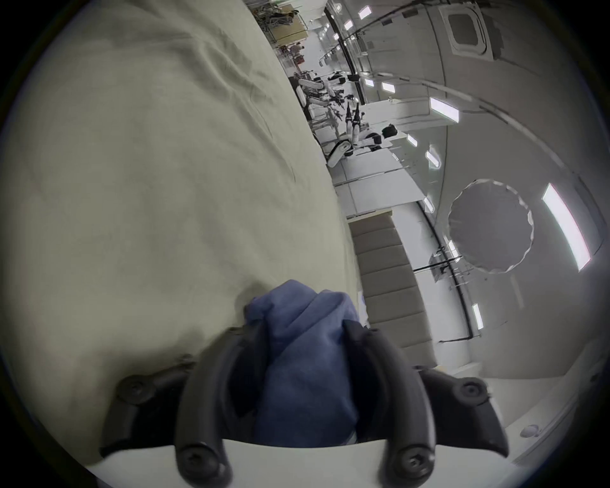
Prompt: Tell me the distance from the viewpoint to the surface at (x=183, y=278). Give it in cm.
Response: 6.5 centimetres

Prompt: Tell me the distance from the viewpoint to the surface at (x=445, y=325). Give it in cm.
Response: 477.6 centimetres

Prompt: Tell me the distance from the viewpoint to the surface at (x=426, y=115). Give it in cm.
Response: 423.8 centimetres

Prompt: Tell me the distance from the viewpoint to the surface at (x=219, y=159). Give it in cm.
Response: 10.0 centimetres

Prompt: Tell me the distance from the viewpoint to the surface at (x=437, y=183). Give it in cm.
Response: 683.2 centimetres

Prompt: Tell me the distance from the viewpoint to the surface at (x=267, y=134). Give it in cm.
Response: 19.1 centimetres

